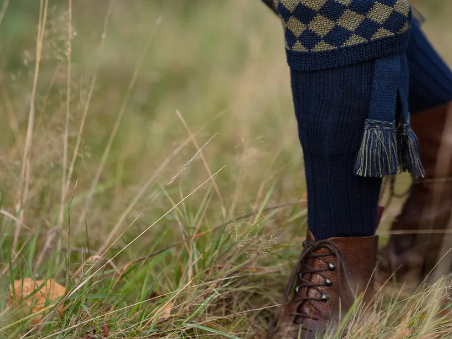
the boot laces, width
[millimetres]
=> 51 mm.
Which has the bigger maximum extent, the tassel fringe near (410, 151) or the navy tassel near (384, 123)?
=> The navy tassel.
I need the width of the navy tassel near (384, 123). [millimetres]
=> 45 mm.
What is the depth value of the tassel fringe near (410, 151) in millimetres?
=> 1037 mm.
